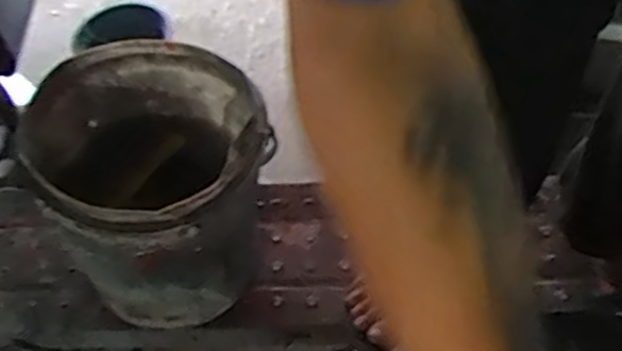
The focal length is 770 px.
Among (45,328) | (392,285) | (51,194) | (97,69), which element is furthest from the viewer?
(45,328)

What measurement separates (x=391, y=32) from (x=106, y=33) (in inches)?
89.07

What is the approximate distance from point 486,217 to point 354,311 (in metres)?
0.78

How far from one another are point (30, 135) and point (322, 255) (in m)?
0.45

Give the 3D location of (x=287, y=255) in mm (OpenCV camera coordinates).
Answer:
(-34, 117, 1127)

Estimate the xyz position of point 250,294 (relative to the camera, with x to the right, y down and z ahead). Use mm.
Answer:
(-85, 165, 1075)

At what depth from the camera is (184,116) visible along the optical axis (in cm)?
104.9

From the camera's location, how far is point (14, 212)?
1163 millimetres

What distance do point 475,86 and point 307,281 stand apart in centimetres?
80.3

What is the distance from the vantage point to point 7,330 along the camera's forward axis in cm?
105.6

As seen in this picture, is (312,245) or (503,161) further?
(312,245)

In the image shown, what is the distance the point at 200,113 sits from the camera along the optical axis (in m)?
1.05

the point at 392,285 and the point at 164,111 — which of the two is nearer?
the point at 392,285

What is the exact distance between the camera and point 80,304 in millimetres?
1091

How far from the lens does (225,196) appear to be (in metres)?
0.86

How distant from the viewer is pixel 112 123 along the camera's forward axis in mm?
1006

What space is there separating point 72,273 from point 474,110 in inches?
36.79

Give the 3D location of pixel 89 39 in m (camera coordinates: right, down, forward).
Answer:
(-0.703, -0.431, 2.420)

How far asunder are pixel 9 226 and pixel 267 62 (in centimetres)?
156.7

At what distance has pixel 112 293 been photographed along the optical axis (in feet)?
3.15

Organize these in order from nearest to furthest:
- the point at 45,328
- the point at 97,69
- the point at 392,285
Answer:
the point at 392,285
the point at 97,69
the point at 45,328

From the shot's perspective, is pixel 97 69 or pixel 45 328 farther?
pixel 45 328

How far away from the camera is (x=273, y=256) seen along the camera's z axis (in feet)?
3.68
